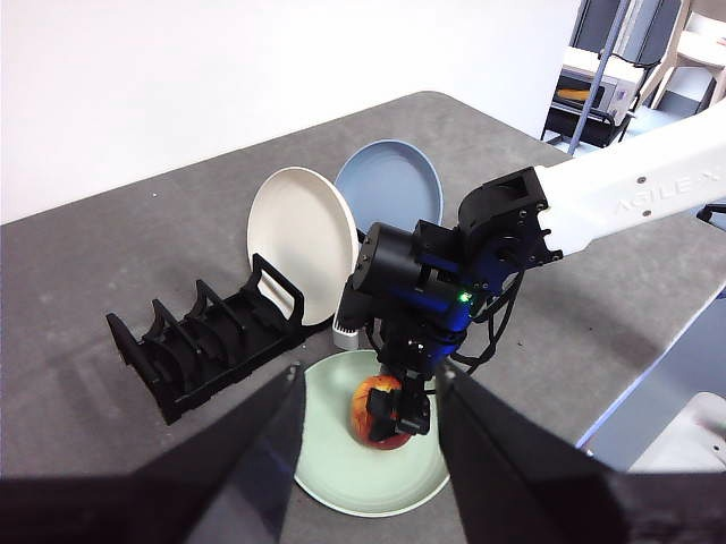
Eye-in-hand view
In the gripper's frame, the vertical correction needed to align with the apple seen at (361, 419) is 25.5 cm down.
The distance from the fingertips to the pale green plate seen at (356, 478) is 44.2 cm.
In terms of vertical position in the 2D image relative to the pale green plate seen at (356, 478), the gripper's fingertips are further up.
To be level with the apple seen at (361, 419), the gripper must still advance 32.7 cm.
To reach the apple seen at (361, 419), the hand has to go left.
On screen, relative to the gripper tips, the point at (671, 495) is lower.
